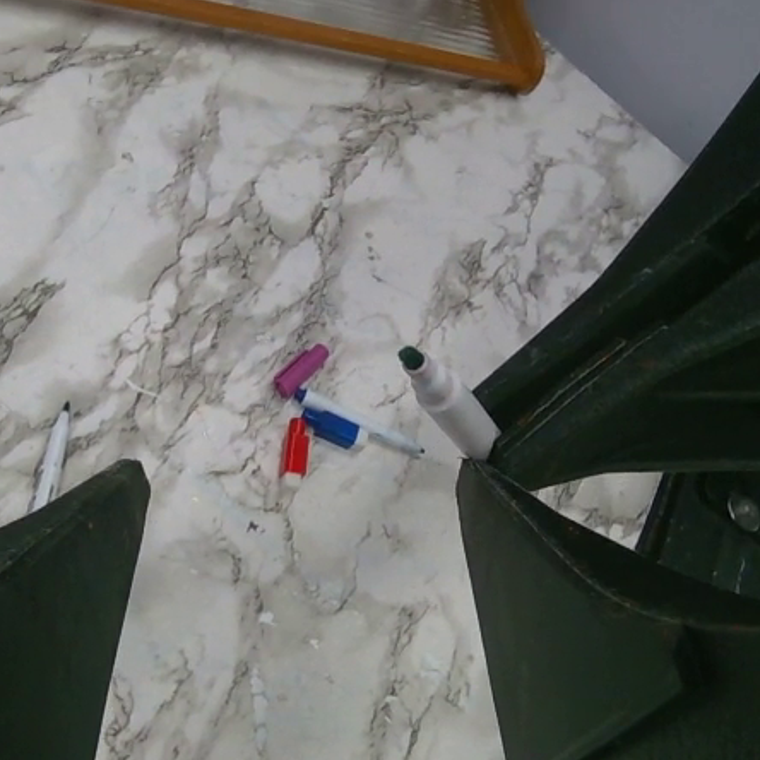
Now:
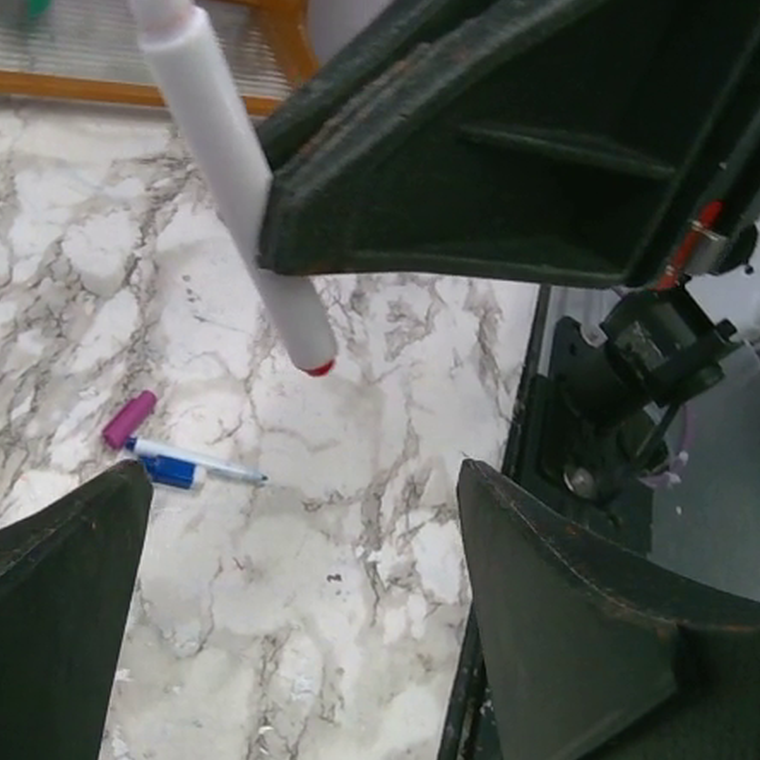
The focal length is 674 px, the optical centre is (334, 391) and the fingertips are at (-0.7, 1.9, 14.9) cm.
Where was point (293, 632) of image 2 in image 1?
[429, 610]
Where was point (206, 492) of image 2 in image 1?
[363, 454]
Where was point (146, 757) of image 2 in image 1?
[279, 700]
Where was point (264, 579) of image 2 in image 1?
[408, 552]
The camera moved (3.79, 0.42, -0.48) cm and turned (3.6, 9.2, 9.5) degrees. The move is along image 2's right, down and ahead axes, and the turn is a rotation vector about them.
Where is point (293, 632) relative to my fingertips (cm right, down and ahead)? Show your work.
Same point in image 1: (429, 610)
Lens distortion: small
With the camera's turn undone = (429, 610) rotated by (-3.6, -9.2, -9.5) degrees = (360, 644)
Disparity in x = 360 - 293 = 67 px
Pixels from centre = 360 - 334 = 26 px
Depth = (focal length * move right - pixels from centre * move ahead) / disparity = (674 * 3.79 - 26 * (-0.48)) / 67 = (2554.46 - (-12.48)) / 67 = 2566.94 / 67 = 38.3 cm
Right of the camera = (x - centre x) * depth / focal length = (293 - 334) * 38.3 / 674 = -2.3 cm
Down from the camera = (y - centre y) * depth / focal length = (632 - 391) * 38.3 / 674 = 13.7 cm
Offset = (right, down, depth) - fingertips = (-2.3, 13.7, 38.3) - (-0.7, 1.9, 14.9) = (-1.6, 11.8, 23.4) cm
Between the fingers? no
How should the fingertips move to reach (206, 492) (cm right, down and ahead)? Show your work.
Same point in image 1: (363, 454)
Lens distortion: small
With the camera's turn undone = (363, 454) rotated by (-3.6, -9.2, -9.5) degrees = (268, 501)
Disparity in x = 268 - 206 = 62 px
Pixels from centre = 268 - 334 = -66 px
Depth = (focal length * move right - pixels from centre * move ahead) / disparity = (674 * 3.79 - (-66) * (-0.48)) / 62 = (2554.46 - 31.68) / 62 = 2522.78 / 62 = 40.7 cm
Right of the camera = (x - centre x) * depth / focal length = (206 - 334) * 40.7 / 674 = -7.7 cm
Down from the camera = (y - centre y) * depth / focal length = (492 - 391) * 40.7 / 674 = 6.1 cm
Offset = (right, down, depth) - fingertips = (-7.7, 6.1, 40.7) - (-0.7, 1.9, 14.9) = (-7.0, 4.2, 25.8) cm
Between the fingers? no
